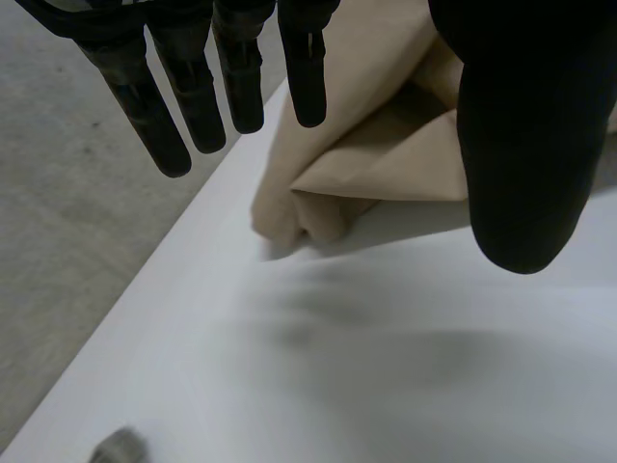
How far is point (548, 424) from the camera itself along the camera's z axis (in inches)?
4.75

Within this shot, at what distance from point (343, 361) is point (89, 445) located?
0.754 feet

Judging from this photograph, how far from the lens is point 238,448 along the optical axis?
0.608 ft

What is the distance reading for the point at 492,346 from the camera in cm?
14.9

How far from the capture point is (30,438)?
0.378m

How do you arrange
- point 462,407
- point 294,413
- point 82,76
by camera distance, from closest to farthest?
1. point 462,407
2. point 294,413
3. point 82,76

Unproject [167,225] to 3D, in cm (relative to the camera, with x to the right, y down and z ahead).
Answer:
(-21.4, -1.4, 56.9)

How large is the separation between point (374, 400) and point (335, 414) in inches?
0.75

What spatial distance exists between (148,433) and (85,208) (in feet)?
1.170

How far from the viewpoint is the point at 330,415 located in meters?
0.166

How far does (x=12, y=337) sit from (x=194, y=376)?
313 mm

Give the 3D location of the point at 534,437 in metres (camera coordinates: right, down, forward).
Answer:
(0.072, 0.065, 0.120)

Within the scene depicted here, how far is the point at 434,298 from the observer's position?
0.583ft

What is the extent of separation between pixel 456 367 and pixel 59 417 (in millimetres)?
387

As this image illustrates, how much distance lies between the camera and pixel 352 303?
0.204 metres

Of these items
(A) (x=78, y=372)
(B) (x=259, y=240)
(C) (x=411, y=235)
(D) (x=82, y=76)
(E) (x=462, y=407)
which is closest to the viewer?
(E) (x=462, y=407)

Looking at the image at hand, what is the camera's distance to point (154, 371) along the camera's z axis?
0.953 ft

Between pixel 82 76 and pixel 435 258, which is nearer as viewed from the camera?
pixel 435 258

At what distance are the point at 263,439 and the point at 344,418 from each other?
0.045 meters

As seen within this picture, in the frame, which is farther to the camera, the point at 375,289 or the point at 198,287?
the point at 198,287

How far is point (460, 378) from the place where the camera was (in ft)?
0.482

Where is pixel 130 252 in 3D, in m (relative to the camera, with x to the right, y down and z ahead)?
(-0.250, 0.024, 0.526)

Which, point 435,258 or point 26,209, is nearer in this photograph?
point 435,258
